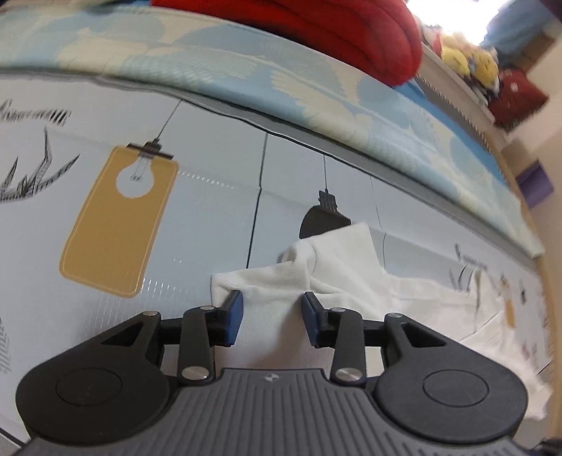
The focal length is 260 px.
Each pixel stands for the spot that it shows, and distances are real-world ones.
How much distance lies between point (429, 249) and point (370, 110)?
0.817 ft

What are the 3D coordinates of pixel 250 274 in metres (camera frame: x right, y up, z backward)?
(-0.016, -0.025, -0.168)

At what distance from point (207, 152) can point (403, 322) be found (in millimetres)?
199

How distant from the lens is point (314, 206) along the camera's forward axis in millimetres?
239

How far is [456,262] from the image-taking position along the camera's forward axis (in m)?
0.310

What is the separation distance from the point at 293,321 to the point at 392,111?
44.6cm

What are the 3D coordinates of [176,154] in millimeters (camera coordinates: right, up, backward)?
(-83, 68, -202)

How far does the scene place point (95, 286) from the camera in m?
0.133

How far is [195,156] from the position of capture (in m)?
0.209

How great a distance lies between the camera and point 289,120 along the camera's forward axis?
11.03 inches

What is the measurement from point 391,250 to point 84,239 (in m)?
0.277

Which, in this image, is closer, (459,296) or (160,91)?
(160,91)

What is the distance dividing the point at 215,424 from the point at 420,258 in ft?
0.969

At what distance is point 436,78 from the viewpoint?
804 mm

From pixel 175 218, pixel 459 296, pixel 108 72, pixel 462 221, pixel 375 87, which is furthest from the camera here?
pixel 375 87

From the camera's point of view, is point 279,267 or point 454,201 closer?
point 279,267

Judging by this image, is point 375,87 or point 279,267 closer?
point 279,267

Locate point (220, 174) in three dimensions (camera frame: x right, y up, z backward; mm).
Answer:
(-46, 51, -211)

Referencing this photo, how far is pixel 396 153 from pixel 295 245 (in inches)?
10.02

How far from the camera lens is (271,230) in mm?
207

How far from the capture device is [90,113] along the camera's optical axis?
0.181 meters

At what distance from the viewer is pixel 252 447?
0.038 m

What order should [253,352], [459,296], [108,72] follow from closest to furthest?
[253,352], [108,72], [459,296]
